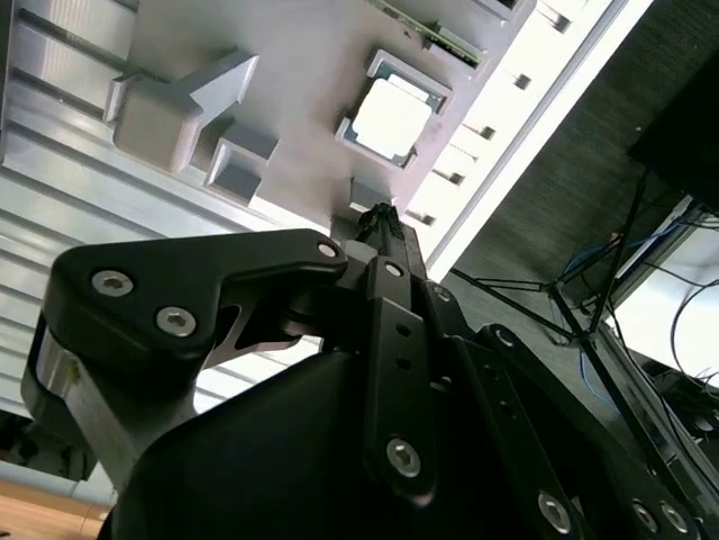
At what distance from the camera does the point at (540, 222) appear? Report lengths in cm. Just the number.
127.9
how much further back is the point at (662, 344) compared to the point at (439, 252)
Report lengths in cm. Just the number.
98.2
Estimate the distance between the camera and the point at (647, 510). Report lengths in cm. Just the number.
8.2
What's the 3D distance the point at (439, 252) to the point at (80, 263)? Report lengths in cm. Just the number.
32.0
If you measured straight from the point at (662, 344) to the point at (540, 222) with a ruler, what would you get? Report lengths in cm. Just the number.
55.6
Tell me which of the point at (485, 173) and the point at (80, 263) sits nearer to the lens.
point at (80, 263)
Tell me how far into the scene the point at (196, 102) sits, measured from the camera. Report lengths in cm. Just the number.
18.3
